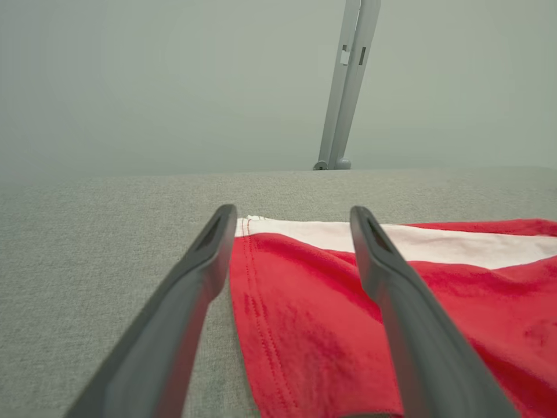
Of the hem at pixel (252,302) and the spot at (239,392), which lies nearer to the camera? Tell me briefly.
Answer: Should be the spot at (239,392).
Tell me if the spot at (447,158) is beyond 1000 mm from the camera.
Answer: No.
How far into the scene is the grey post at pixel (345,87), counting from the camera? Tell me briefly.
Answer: Depth: 628 mm.
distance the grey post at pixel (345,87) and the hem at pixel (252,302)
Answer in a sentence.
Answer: I'd say 574 mm.
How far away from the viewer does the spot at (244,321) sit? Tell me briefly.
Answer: 188 mm.
